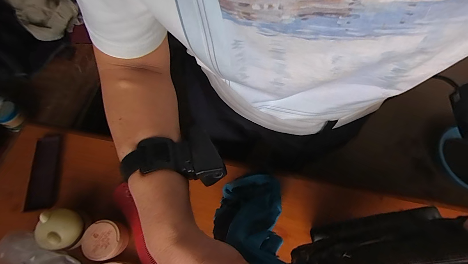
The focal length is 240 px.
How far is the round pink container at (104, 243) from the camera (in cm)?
41.8
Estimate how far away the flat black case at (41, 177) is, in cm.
49.0
